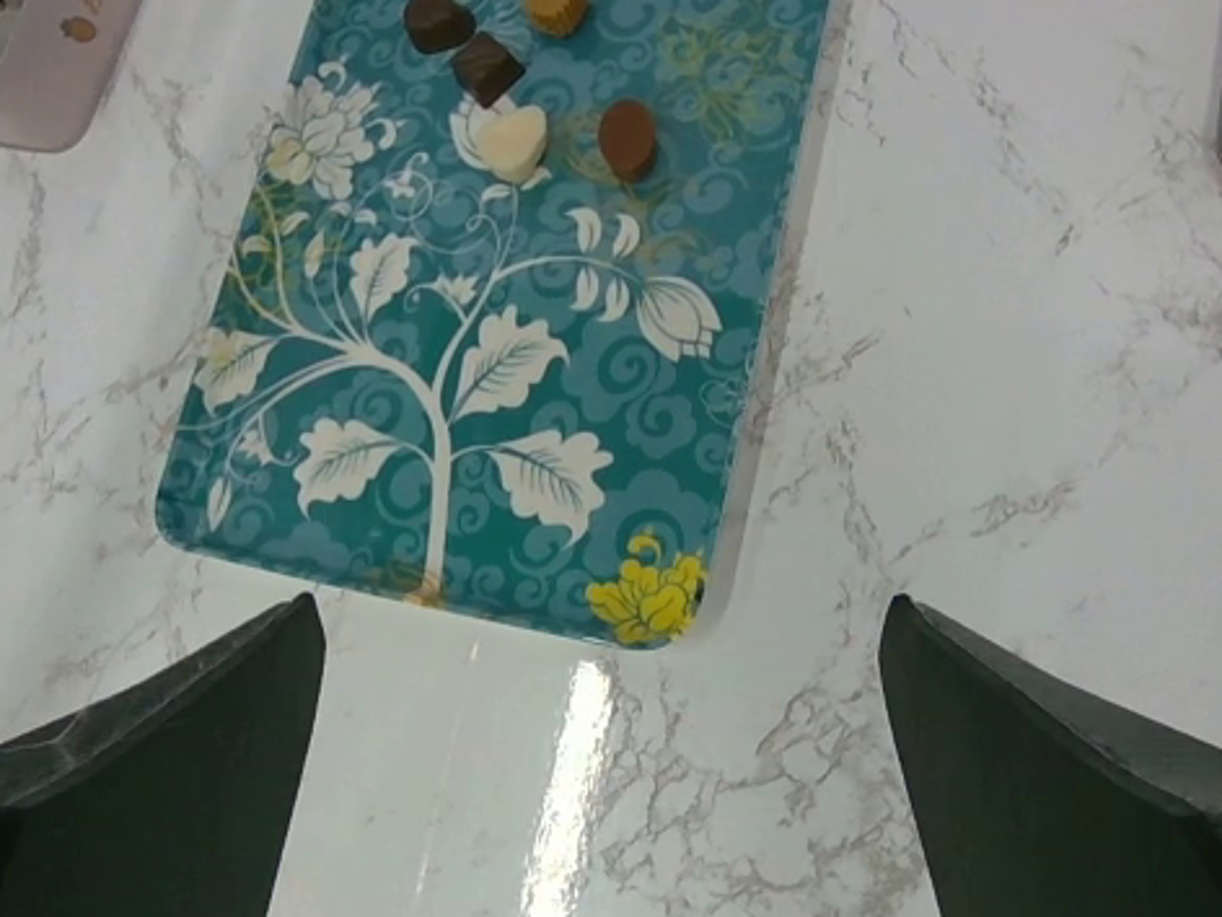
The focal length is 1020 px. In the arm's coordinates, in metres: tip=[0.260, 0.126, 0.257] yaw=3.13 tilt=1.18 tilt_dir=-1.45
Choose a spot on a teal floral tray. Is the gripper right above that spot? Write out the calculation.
Teal floral tray: at (467, 400)
Spot straight below the gripper: (809, 725)
Offset right in the picture: about -0.139 m
Offset up in the picture: about 0.142 m
Picture right, in the arm's axes = (cos(yaw), sin(yaw)) = (cos(3.13), sin(3.13)) = (-1.000, 0.012)
Picture up, in the arm's axes = (-sin(yaw), cos(yaw)) = (-0.012, -1.000)
Move = offset right * picture right + offset up * picture up = -0.139 * (-1.000, 0.012) + 0.142 * (-0.012, -1.000) = (0.137, -0.144) m
Target = tip + move = (0.260, 0.126) + (0.137, -0.144) = (0.397, -0.018) m
Distance to move = sqrt(0.137^2 + (-0.144)^2) = 0.199 m
Lined up (within 0.02 m)? 0.199 >= 0.02, so no
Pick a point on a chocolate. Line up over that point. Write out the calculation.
Chocolate: at (438, 24)
Spot straight below the gripper: (809, 725)
Offset right in the picture: about -0.152 m
Offset up in the picture: about 0.331 m
Picture right, in the arm's axes = (cos(yaw), sin(yaw)) = (cos(3.13), sin(3.13)) = (-1.000, 0.012)
Picture up, in the arm's axes = (-sin(yaw), cos(yaw)) = (-0.012, -1.000)
Move = offset right * picture right + offset up * picture up = -0.152 * (-1.000, 0.012) + 0.331 * (-0.012, -1.000) = (0.148, -0.333) m
Target = tip + move = (0.260, 0.126) + (0.148, -0.333) = (0.408, -0.207) m
Distance to move = sqrt(0.148^2 + (-0.333)^2) = 0.364 m
Already lined up (within 0.02 m)? 0.364 >= 0.02, so no
